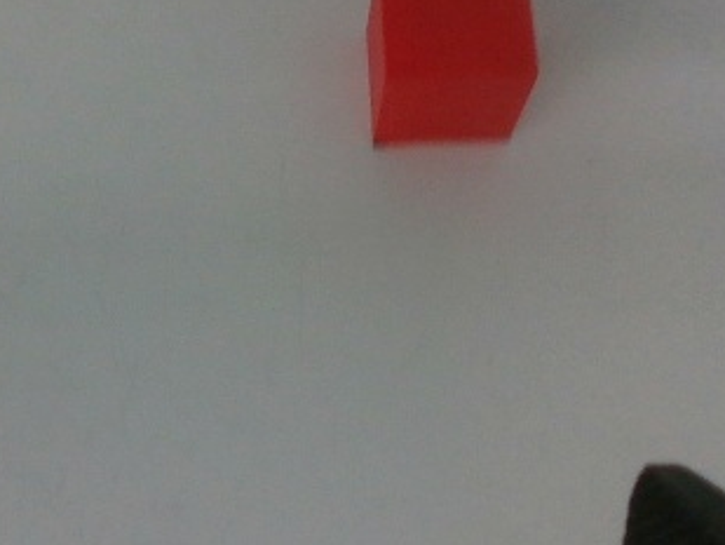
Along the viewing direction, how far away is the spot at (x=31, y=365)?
0.360m
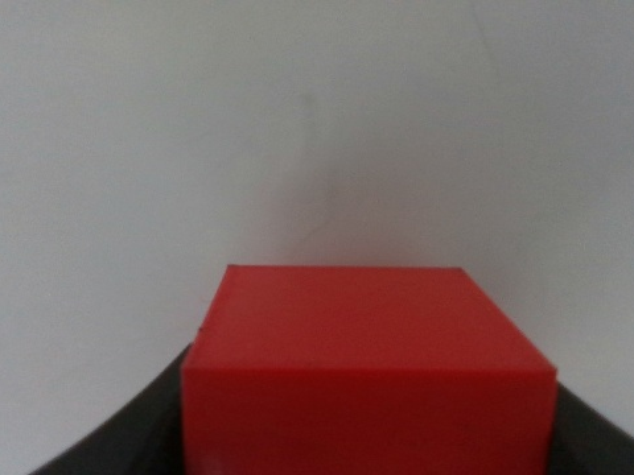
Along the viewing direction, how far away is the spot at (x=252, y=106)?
0.141m
